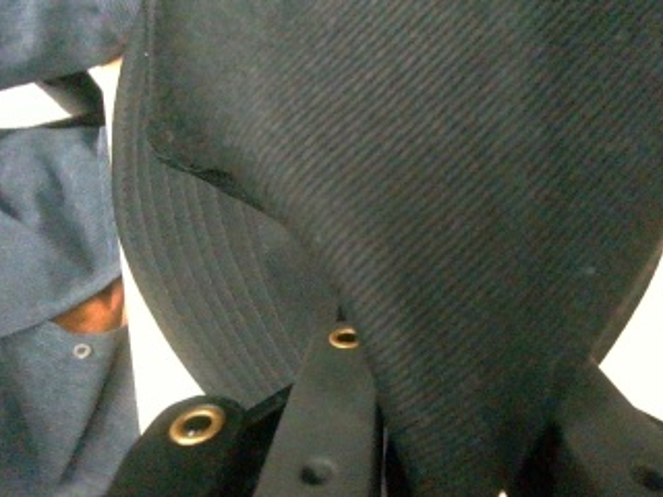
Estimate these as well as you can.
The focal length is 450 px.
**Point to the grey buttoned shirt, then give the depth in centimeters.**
<17, 257>, 41 centimetres

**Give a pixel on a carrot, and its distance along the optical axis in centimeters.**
I can't find the carrot in this picture.

